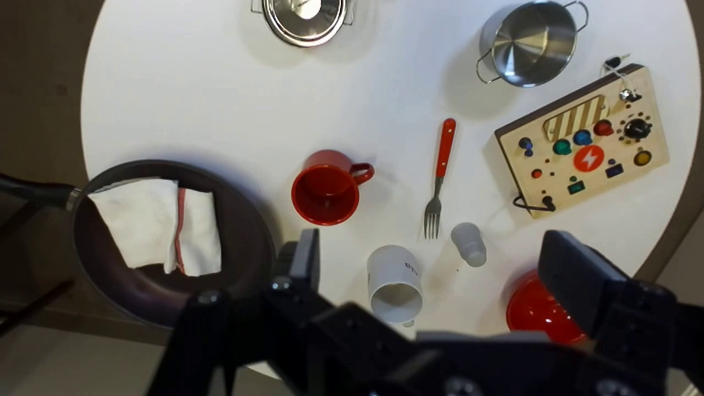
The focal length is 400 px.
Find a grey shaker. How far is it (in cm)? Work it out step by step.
Location: (468, 243)
Edges: (459, 223), (482, 265)
Span in the image = √((482 - 459)² + (265 - 223)²) = 48 px
True span ≈ 7.8 cm
Depth = focal length · true span / span in the image = 400 · 7.8 / 48 = 65.0 cm
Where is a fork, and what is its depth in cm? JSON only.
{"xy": [440, 165], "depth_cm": 59.2}
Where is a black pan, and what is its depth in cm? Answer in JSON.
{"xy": [241, 242], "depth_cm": 66.6}
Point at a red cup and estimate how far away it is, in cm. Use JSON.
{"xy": [325, 192], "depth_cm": 62.2}
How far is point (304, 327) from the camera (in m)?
0.097
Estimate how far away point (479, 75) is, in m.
0.546
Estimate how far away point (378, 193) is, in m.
0.625
